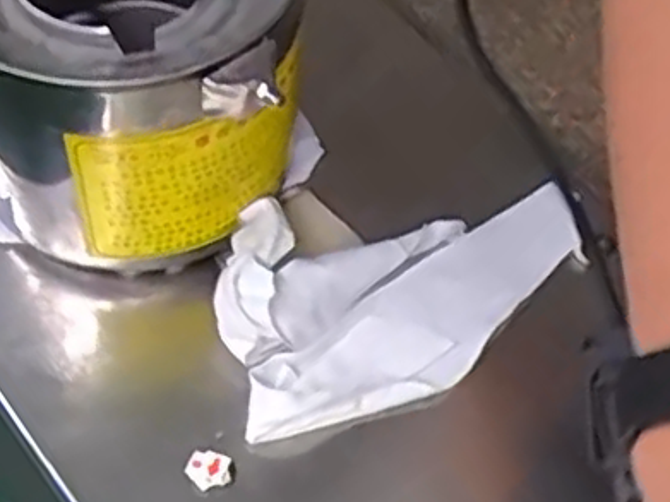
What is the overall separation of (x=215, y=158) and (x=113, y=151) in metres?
0.039

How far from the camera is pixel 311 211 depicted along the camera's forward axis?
17.87 inches

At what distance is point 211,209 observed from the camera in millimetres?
402

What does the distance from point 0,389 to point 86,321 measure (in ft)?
0.158

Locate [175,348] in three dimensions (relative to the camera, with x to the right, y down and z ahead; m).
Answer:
(-0.067, 0.041, 0.431)

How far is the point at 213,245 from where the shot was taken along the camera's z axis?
1.386 ft

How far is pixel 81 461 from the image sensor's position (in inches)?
15.00

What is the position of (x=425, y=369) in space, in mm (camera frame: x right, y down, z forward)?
(36, 47, 414)

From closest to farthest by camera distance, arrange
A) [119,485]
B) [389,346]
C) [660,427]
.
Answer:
[660,427], [119,485], [389,346]

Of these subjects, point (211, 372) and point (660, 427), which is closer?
point (660, 427)

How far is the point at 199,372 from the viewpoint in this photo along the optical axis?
0.420 meters

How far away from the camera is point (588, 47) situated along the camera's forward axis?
151.3cm

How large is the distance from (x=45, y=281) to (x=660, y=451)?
0.253m

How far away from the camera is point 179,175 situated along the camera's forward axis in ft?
1.233

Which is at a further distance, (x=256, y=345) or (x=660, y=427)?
(x=256, y=345)

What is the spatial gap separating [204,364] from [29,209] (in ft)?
0.322

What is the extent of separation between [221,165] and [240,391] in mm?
91

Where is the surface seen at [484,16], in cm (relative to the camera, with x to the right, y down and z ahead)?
(22.4, -35.3, 158.6)

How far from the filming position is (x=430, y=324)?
42.5 cm

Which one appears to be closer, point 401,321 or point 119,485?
point 119,485

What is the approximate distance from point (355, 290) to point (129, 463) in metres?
0.113

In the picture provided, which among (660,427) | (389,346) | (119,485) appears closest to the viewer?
(660,427)

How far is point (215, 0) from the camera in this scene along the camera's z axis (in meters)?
0.381
